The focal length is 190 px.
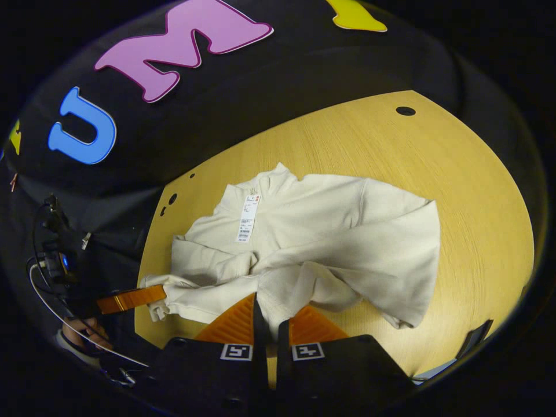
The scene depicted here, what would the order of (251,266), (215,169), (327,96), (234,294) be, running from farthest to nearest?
(215,169) → (327,96) → (251,266) → (234,294)

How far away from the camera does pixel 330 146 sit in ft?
1.35

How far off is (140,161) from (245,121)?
0.38m

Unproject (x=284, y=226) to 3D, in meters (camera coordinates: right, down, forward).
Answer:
(0.012, 0.038, 0.350)

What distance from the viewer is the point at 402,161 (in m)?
0.30

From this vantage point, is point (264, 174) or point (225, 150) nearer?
point (264, 174)

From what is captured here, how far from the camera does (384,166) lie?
0.32 m

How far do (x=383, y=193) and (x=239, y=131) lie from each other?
476 mm

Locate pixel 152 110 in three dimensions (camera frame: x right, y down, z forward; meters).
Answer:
(-0.339, -0.311, 0.356)

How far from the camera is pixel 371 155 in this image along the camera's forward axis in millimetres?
344

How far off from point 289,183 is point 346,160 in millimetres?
137

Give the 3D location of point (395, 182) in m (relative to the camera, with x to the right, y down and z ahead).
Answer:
(0.217, -0.055, 0.289)

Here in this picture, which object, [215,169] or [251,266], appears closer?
[251,266]

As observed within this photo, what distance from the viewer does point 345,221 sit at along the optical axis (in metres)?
0.29

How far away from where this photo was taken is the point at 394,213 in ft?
0.84

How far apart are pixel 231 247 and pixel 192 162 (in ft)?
1.49

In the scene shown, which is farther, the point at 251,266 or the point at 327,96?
the point at 327,96

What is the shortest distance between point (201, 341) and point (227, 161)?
59.8cm

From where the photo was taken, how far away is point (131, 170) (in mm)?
485

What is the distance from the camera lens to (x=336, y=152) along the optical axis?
39.5cm

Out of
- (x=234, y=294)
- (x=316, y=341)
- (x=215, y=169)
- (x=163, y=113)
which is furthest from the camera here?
(x=215, y=169)

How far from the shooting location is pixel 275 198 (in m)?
0.39

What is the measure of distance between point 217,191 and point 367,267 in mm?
450
